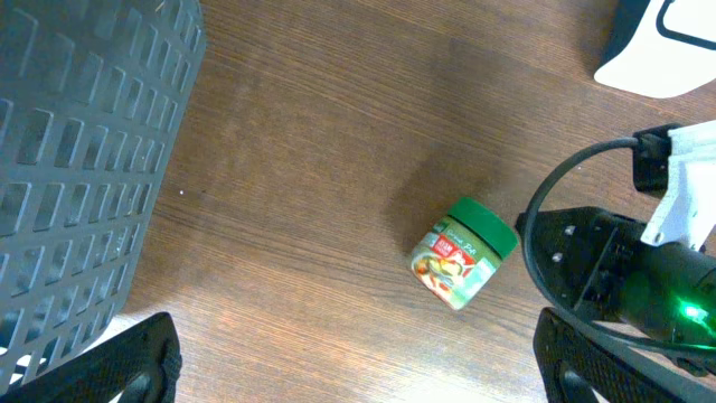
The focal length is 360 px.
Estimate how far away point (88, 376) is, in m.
0.067
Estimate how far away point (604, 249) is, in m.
0.215
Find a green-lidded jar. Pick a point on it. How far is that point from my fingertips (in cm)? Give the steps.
Where the fingertips would meet: at (355, 331), depth ≈ 9.5 cm
Green-lidded jar: at (468, 244), depth ≈ 30.2 cm
Ahead = object depth - fingertip depth = 30.2 - 9.5 = 20.7 cm
Right of the fingertips ≈ 9.1 cm
Down from the fingertips ≈ 0.1 cm
Total distance = √(ahead² + right² + down²) = √(20.7² + 9.1² + 0.1²) = 22.6 cm
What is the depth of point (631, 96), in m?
0.376
